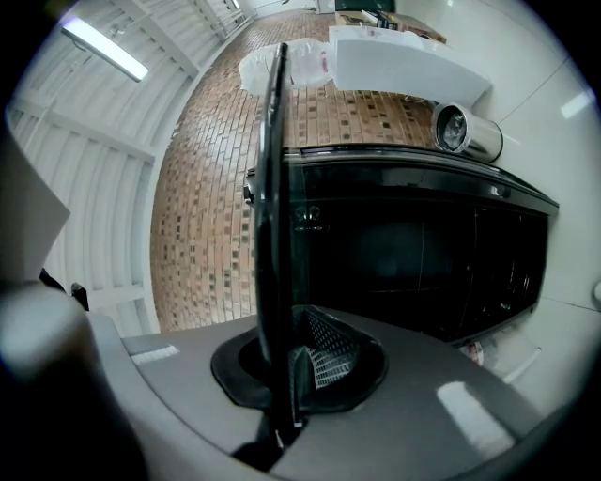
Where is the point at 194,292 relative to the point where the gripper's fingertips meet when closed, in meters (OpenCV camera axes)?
(-0.706, 0.317, 0.676)

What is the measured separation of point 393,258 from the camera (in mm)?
508

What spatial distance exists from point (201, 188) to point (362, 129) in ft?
3.43

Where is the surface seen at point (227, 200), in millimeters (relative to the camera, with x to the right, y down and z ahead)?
(-429, -215, 757)

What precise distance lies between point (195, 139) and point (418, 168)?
4.754ft

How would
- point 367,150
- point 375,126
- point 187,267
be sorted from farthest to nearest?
point 187,267 → point 375,126 → point 367,150

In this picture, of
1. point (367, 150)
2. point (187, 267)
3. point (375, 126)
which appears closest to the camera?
point (367, 150)

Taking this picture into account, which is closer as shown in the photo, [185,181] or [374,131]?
[374,131]

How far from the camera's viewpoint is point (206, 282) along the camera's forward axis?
30.06 inches

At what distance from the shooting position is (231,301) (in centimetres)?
72.1

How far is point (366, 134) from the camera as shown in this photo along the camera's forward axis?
2.018 feet

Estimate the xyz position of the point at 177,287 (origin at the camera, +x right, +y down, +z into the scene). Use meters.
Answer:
(-0.915, 0.374, 0.821)

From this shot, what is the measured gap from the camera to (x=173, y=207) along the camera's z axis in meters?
0.87

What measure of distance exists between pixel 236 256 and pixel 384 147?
82.9 centimetres

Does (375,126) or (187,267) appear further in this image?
(187,267)

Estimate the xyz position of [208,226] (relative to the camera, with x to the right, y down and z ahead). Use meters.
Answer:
(-0.565, -0.065, 0.776)

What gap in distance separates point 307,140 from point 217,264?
2.828 feet

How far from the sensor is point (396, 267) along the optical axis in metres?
0.50

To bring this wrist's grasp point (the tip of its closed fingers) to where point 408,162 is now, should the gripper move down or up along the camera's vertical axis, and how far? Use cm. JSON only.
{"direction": "up", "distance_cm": 16.1}

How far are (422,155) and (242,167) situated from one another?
2.850 feet

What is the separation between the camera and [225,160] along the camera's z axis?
78.1 cm

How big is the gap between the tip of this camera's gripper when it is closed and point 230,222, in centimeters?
76.1

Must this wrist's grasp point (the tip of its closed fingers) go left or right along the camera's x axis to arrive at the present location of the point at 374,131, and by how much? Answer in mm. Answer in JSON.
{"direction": "right", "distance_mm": 397}

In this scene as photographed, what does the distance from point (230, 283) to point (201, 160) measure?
89.0 centimetres

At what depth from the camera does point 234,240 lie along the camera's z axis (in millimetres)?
733

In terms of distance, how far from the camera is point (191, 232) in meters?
0.81

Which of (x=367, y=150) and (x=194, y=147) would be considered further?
(x=194, y=147)
